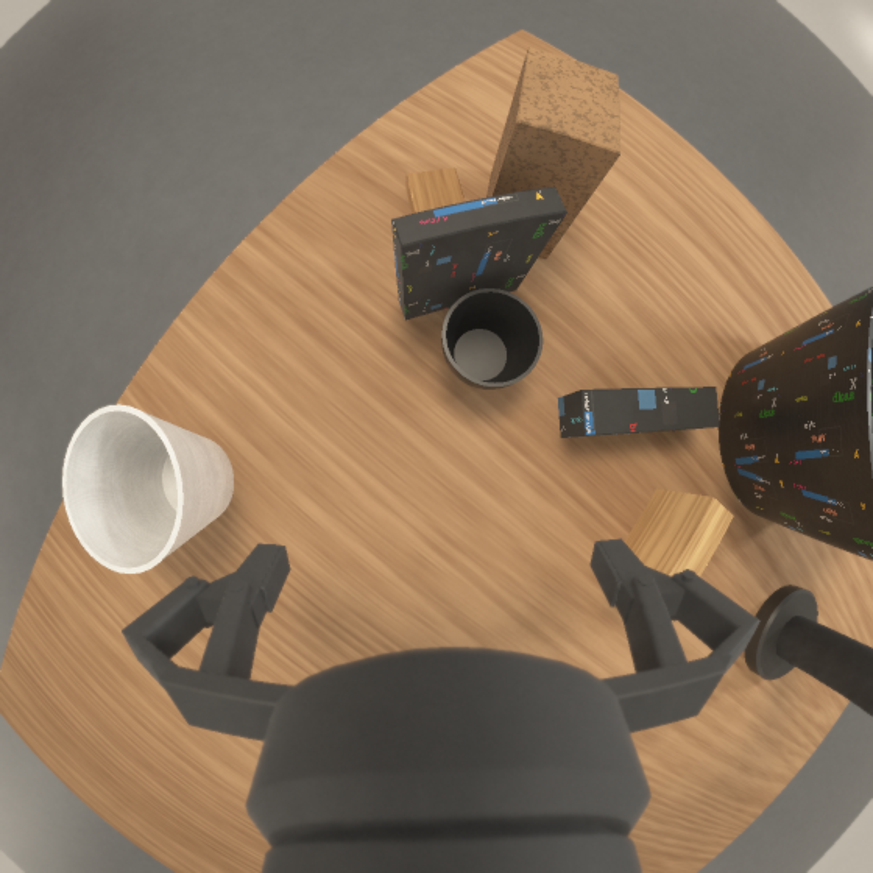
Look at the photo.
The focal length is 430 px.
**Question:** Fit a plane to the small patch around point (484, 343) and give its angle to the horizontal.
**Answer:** 0°.

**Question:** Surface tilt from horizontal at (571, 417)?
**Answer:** 90°.

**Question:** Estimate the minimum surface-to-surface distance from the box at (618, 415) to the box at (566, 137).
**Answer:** 9.9 centimeters.

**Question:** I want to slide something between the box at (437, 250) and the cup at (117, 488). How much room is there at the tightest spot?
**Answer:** 13.5 centimeters.

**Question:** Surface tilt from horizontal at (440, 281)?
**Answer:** 90°.

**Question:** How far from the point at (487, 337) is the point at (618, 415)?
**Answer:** 9.6 centimeters.

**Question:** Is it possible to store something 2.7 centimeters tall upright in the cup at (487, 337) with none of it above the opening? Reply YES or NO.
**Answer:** YES.

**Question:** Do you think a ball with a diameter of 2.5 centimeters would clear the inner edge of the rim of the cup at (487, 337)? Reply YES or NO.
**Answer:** YES.

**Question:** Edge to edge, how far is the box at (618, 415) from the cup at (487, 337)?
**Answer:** 3.1 centimeters.

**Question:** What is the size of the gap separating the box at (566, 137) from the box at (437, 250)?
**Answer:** 1.6 centimeters.

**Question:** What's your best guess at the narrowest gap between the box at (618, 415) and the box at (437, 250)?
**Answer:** 7.8 centimeters.

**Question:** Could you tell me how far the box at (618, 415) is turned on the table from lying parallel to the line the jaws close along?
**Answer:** 3°.

